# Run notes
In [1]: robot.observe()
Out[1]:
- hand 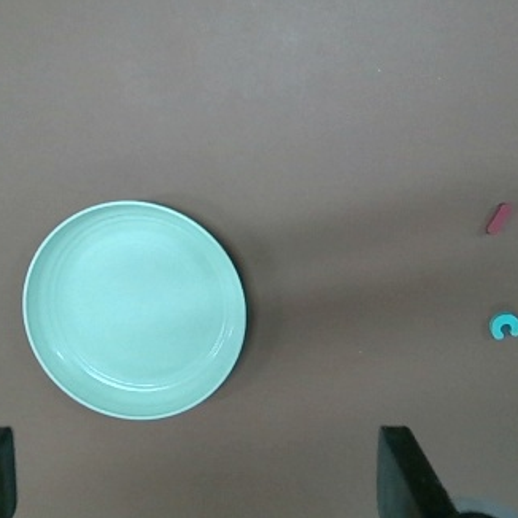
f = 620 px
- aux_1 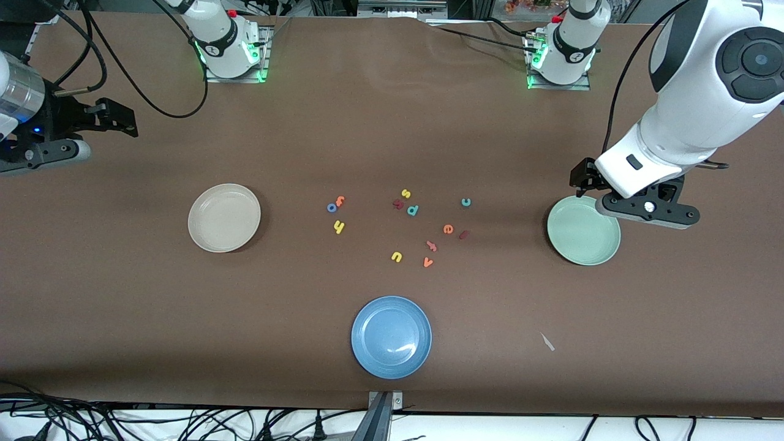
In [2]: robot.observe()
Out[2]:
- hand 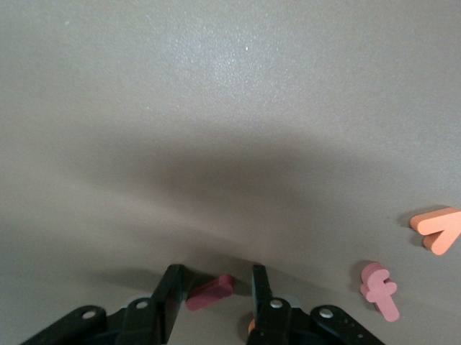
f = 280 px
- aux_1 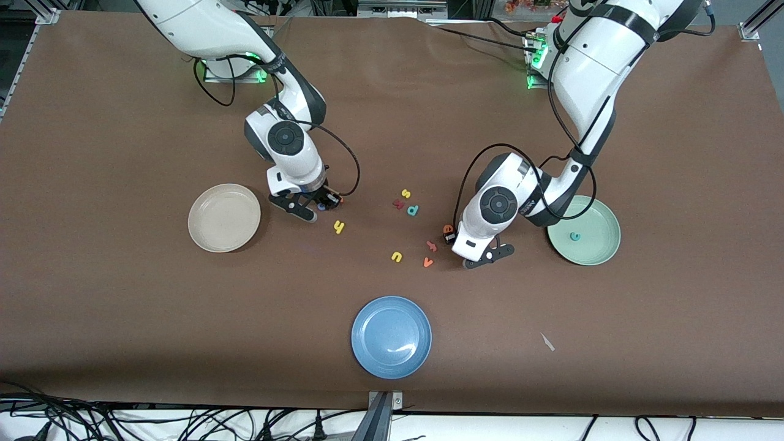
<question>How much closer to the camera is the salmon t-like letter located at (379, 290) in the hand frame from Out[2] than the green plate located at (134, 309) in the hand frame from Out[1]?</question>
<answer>0.407 m</answer>
